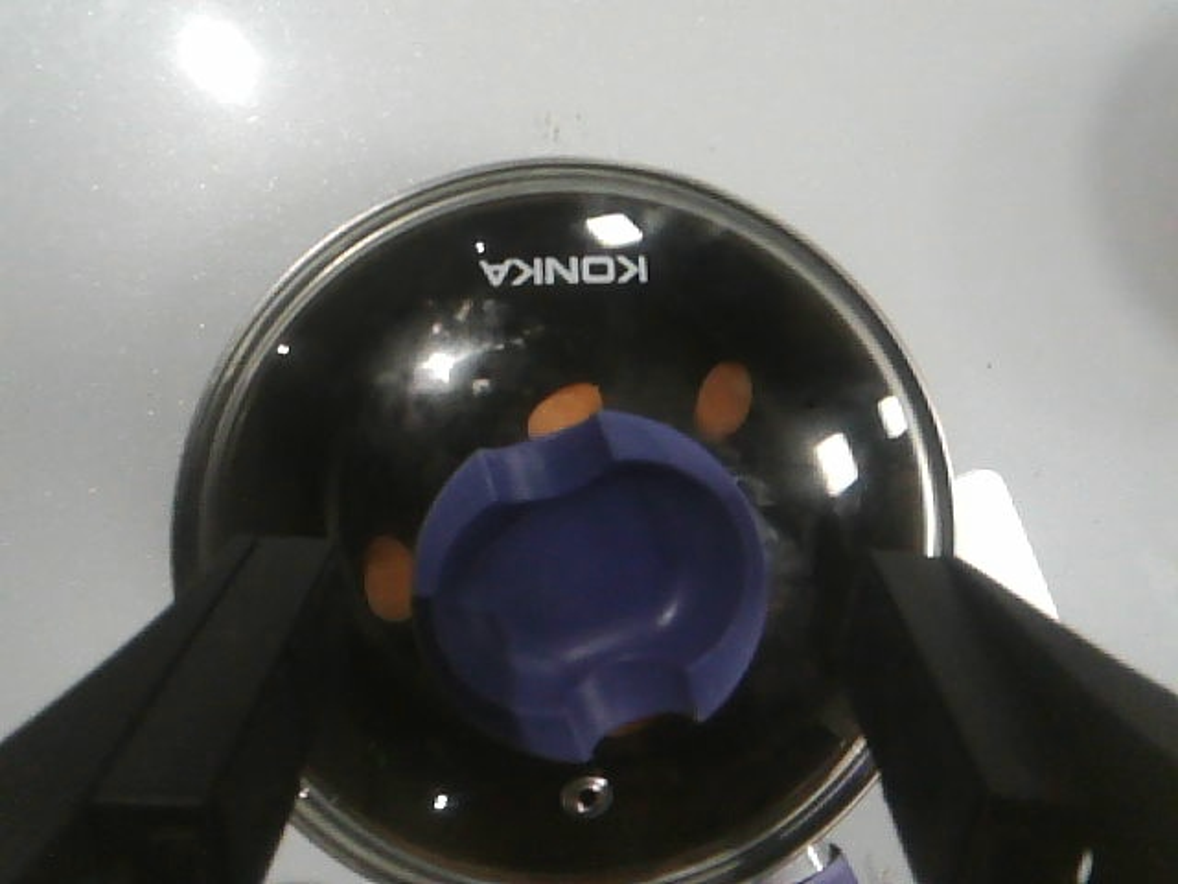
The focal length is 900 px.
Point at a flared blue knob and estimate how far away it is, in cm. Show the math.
Pixel: (591, 582)
Edges: (423, 644), (763, 525)
Span in pixels = √((763 − 423)² + (644 − 525)²) = 360 px
True span ≈ 6.1 cm
Distance from the camera = focal length × true span / span in pixels = 900 × 6.1 / 360 = 15.2 cm
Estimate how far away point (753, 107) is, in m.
0.296
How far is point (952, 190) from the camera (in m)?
0.299
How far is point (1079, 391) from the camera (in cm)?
30.1
